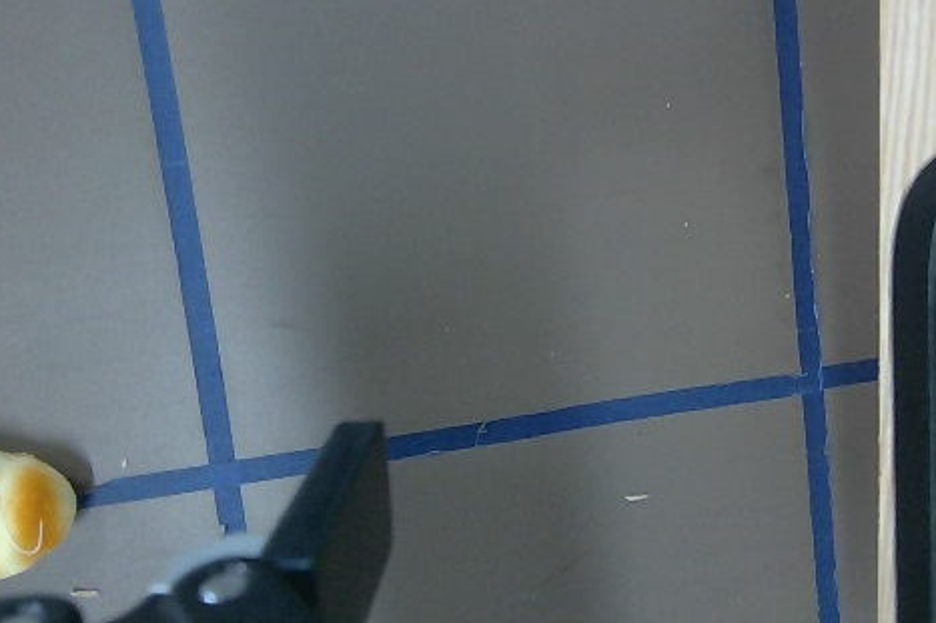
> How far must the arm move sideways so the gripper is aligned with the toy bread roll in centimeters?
left 22cm
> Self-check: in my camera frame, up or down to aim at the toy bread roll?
down
